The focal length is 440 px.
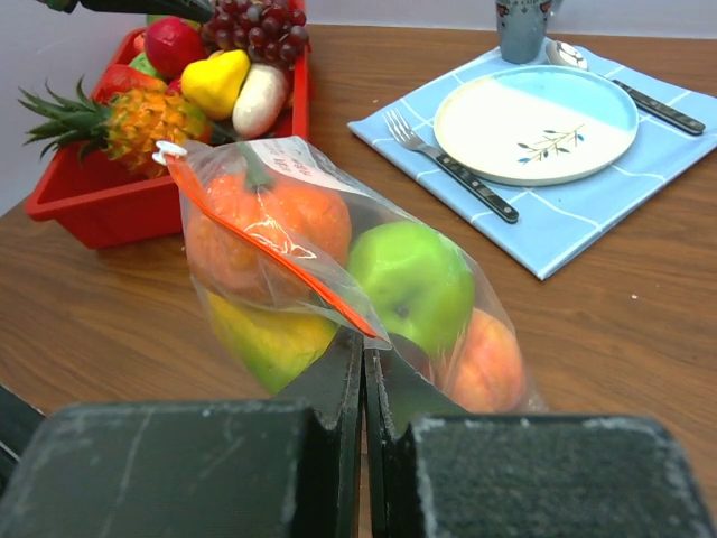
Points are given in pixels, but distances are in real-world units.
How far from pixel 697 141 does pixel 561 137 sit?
4.75 inches

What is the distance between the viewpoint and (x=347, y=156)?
1.691ft

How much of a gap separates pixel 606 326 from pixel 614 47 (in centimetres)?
42.4

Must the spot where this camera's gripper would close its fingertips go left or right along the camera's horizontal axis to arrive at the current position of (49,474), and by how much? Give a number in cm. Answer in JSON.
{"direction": "left", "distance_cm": 2.0}

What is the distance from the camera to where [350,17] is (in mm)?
737

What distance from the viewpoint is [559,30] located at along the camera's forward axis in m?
0.602

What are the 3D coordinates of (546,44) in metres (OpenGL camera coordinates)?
(0.236, 0.306, -0.575)

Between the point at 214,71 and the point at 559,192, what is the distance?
404 mm

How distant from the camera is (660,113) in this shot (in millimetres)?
450

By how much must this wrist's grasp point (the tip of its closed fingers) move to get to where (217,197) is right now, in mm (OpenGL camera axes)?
(-58, 49, -25)

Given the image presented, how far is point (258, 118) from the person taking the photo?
1.700 feet

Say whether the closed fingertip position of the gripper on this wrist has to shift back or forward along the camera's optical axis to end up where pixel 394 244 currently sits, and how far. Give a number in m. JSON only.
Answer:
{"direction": "forward", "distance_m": 0.035}

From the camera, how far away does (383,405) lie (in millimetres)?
80

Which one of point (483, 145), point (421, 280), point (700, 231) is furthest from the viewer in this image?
point (483, 145)

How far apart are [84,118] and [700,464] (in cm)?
61.9

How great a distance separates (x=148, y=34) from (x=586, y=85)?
0.549m

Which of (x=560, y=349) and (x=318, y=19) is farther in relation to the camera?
(x=318, y=19)

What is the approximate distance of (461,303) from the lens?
7.56 inches

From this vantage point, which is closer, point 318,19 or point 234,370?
point 234,370

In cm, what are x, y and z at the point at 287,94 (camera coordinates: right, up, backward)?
(-10.1, 22.8, -55.3)

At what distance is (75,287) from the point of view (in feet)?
1.525

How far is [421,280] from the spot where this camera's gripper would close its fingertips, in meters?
0.042

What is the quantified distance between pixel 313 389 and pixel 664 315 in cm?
33.0

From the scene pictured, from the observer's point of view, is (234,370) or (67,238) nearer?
(234,370)

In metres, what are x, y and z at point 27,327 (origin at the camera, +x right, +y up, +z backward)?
(-0.345, -0.052, -0.441)

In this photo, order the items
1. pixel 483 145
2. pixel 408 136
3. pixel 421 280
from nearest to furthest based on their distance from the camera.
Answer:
pixel 421 280 → pixel 483 145 → pixel 408 136

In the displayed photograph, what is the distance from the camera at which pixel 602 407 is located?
0.960ft
